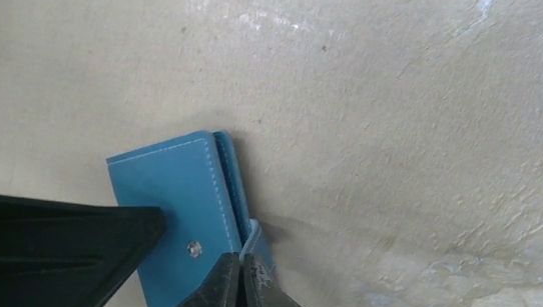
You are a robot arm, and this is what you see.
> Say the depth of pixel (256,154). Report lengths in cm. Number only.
20.1
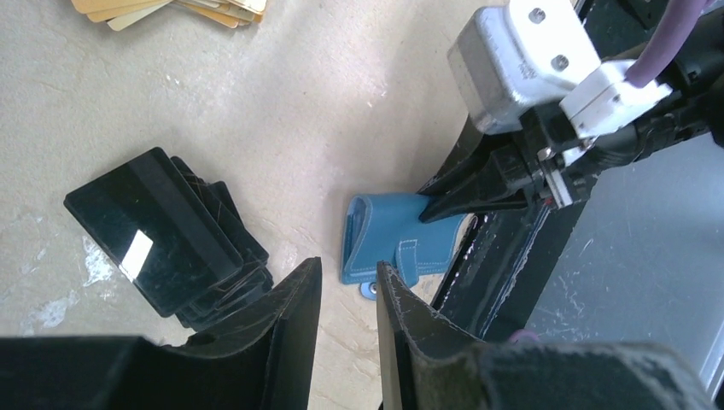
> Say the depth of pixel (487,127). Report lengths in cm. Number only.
14.6
